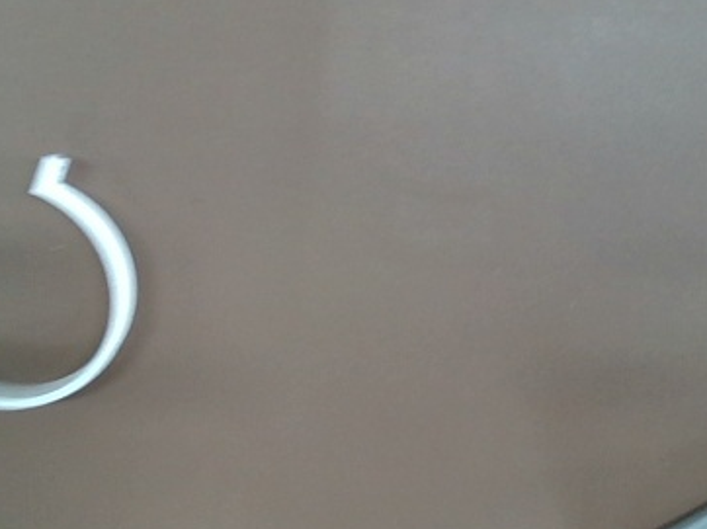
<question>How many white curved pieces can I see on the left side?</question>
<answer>Just one.</answer>
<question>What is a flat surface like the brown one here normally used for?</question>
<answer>A flat surface like this is normally used for resting things on.</answer>
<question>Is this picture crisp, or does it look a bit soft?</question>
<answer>It looks a bit soft and grainy, without much crisp detail.</answer>
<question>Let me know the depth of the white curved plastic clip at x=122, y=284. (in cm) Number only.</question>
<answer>51.6</answer>
